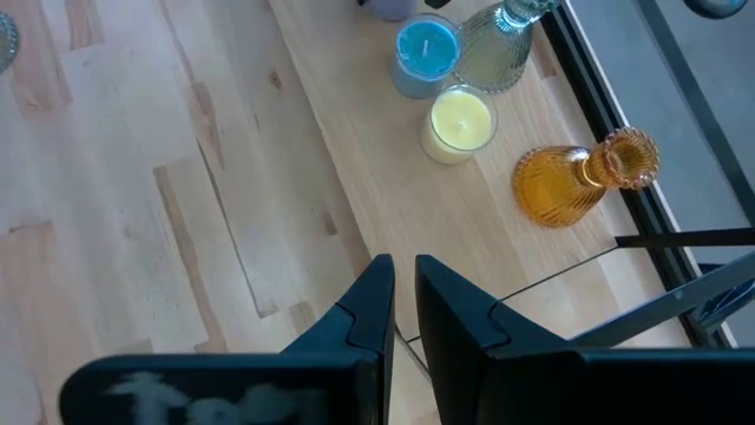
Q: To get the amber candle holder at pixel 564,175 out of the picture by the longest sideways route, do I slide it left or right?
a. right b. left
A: b.
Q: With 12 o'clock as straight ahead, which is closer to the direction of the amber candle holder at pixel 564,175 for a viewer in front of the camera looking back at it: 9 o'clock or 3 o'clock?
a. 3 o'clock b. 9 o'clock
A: b.
